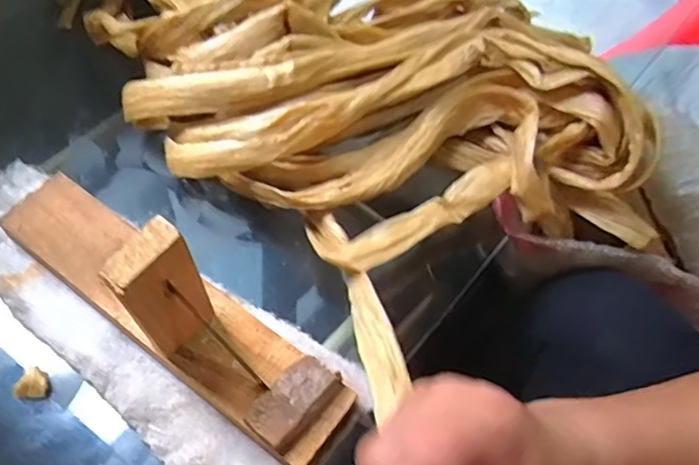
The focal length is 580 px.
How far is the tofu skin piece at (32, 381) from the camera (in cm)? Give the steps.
Edge pixels: (13, 387), (51, 387)
True span ≈ 2.4 cm
Span in pixels = 51 - 13 = 38 px
Distance from the camera = focal length · true span / span in pixels = 580 · 2.4 / 38 = 36.6 cm
